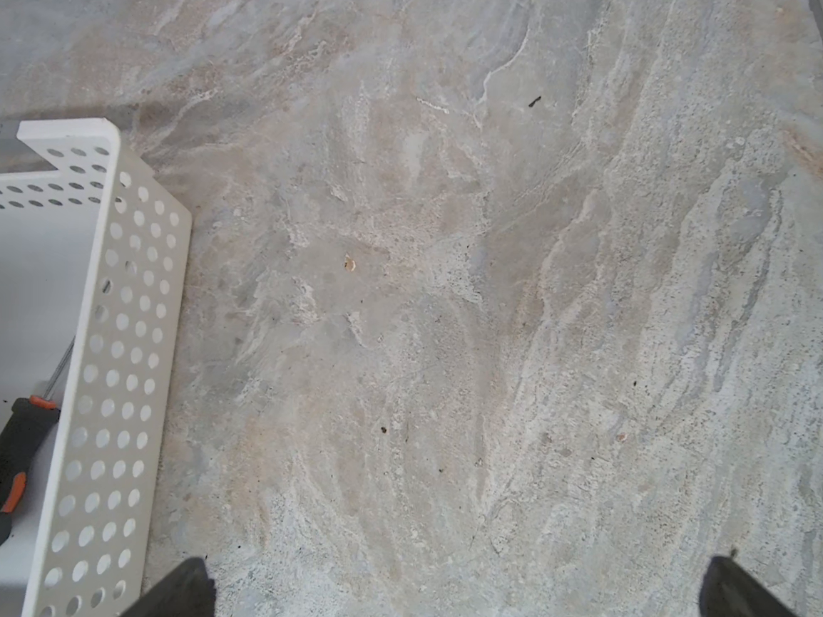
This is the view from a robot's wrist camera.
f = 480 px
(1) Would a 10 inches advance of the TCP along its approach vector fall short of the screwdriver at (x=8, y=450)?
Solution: No.
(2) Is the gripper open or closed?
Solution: It is open.
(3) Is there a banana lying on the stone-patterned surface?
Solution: No, there is no banana on the surface.
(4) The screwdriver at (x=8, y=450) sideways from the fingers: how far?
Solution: It comes to 11.1 inches left.
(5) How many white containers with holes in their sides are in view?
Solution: There is one white container with holes in its sides.
